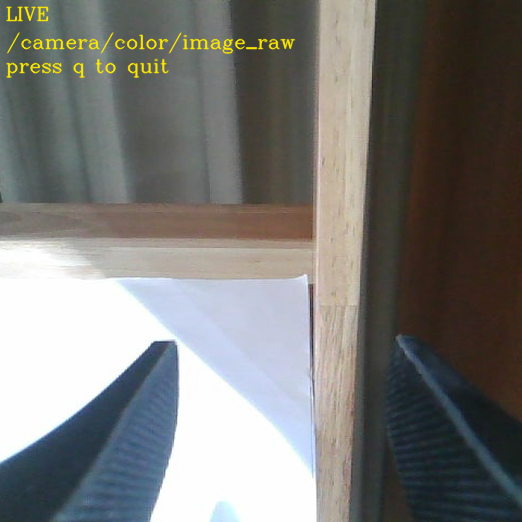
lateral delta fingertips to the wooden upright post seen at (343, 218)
2 centimeters right
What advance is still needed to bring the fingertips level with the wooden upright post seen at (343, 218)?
7 centimeters
